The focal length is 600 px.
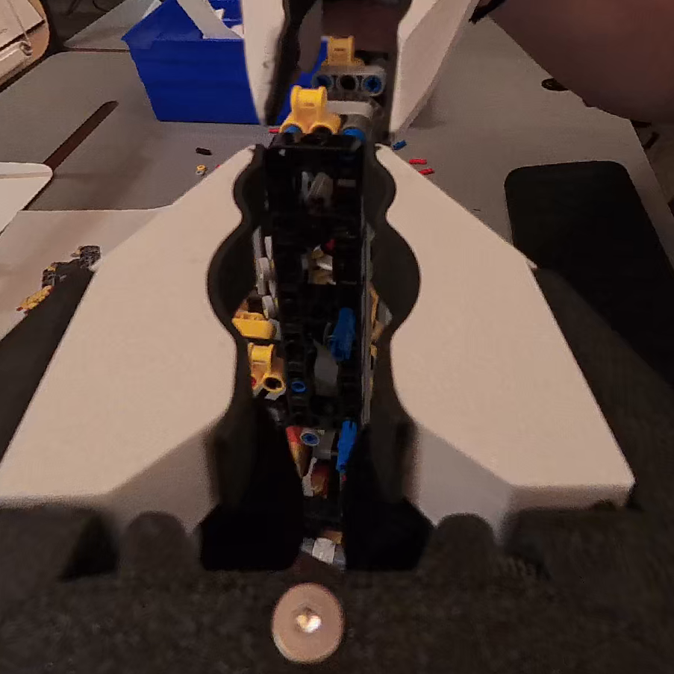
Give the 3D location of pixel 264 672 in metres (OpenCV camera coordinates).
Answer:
(-0.006, 0.025, 0.054)

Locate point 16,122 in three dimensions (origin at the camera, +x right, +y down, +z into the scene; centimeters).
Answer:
(-37.8, -25.8, 66.1)

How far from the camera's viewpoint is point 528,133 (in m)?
0.59

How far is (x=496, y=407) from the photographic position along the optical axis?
77mm

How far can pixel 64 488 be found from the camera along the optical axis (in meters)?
0.07

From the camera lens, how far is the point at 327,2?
0.21 metres

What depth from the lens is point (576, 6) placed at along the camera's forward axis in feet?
1.03

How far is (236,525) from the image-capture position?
0.710 feet

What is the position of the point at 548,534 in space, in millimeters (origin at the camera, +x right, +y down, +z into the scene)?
(21, 18, 67)

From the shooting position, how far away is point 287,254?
15.1cm

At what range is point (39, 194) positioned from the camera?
0.56m

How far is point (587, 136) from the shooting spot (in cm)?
58.0
